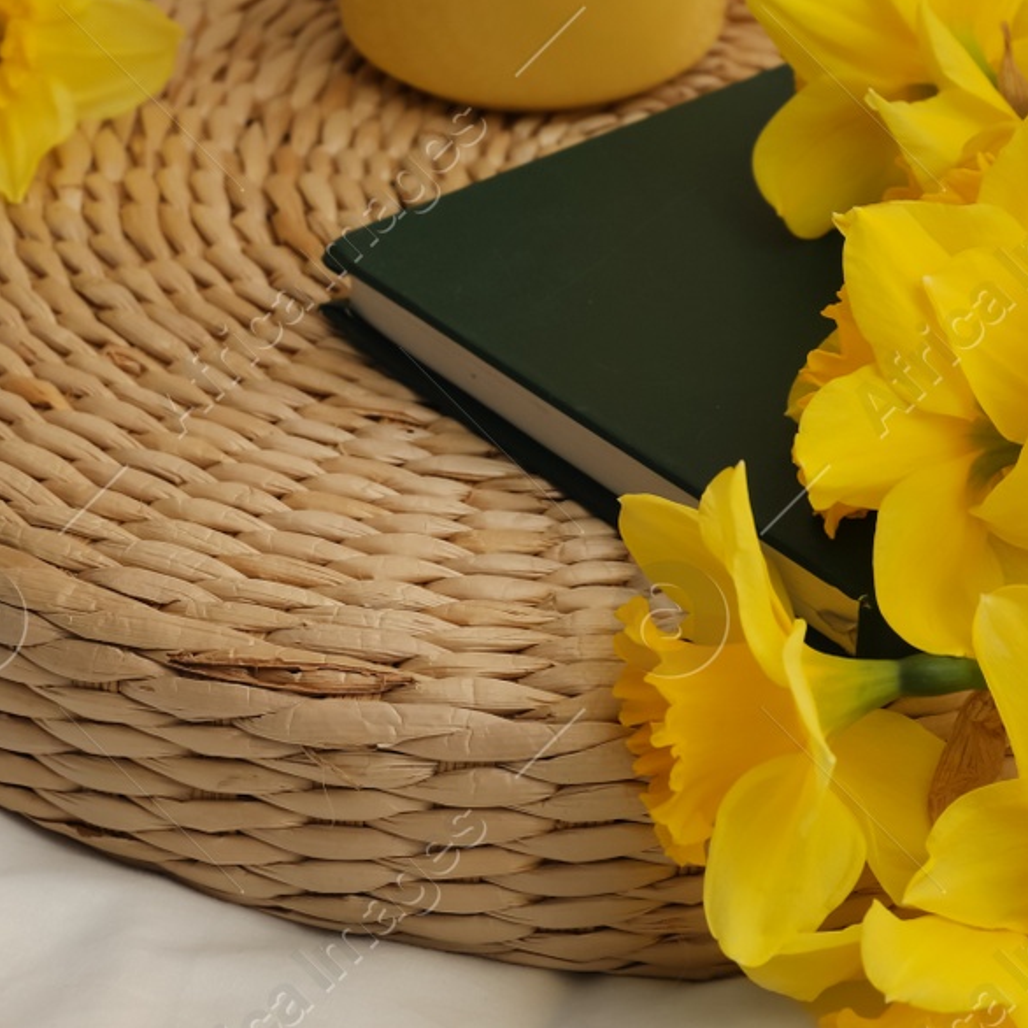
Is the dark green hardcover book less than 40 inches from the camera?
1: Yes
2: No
1
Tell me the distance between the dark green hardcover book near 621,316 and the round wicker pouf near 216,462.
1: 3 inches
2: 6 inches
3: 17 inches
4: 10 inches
1
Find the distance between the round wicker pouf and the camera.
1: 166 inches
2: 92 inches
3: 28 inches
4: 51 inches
3
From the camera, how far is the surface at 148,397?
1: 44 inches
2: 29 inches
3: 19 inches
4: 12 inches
2
